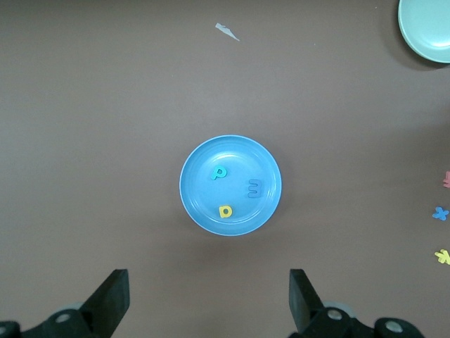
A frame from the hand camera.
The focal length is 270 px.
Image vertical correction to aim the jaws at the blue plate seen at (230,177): up
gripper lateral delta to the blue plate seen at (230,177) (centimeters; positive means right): 1.6
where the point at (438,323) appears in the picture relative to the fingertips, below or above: below
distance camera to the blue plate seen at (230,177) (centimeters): 54.7
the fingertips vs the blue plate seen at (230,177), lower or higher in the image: lower
